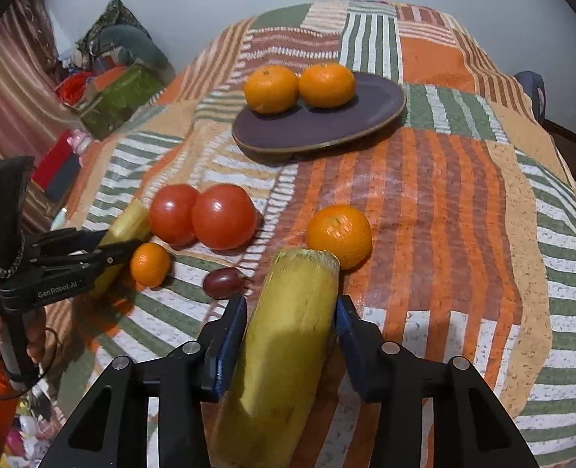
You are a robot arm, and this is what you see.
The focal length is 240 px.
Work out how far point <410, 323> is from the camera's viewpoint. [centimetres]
10.4cm.
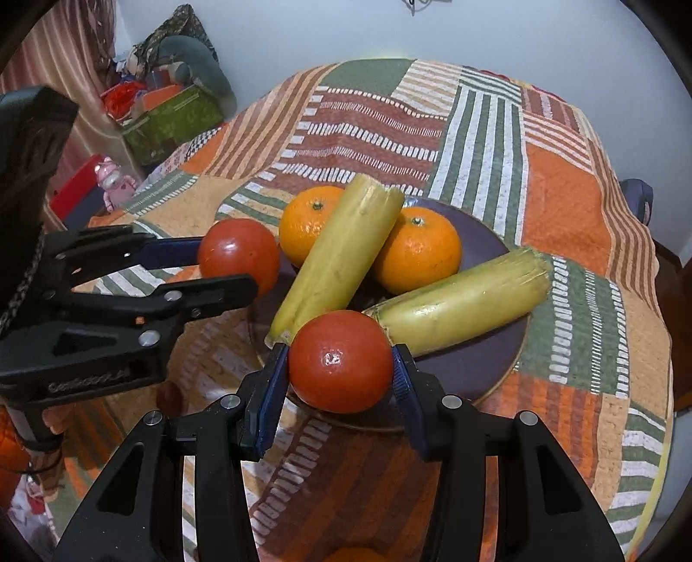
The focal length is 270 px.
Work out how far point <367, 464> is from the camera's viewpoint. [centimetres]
11.5cm.
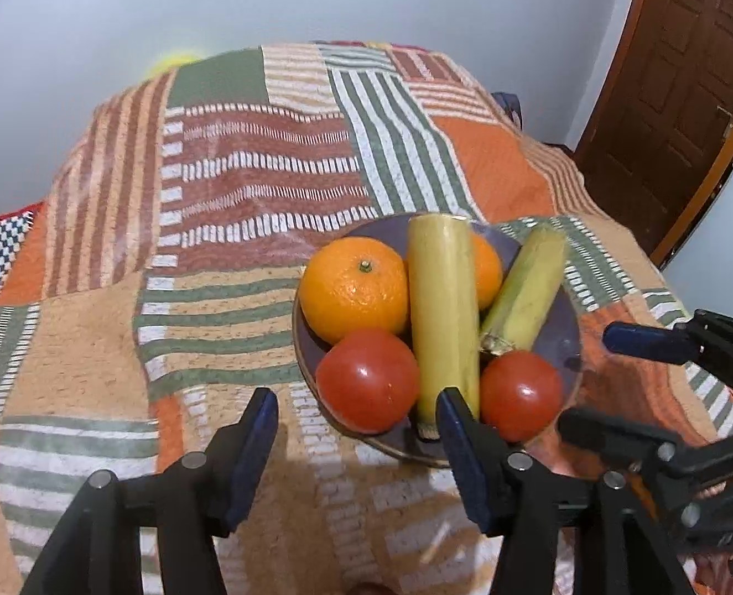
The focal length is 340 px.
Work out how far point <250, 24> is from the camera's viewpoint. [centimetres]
75.5cm.
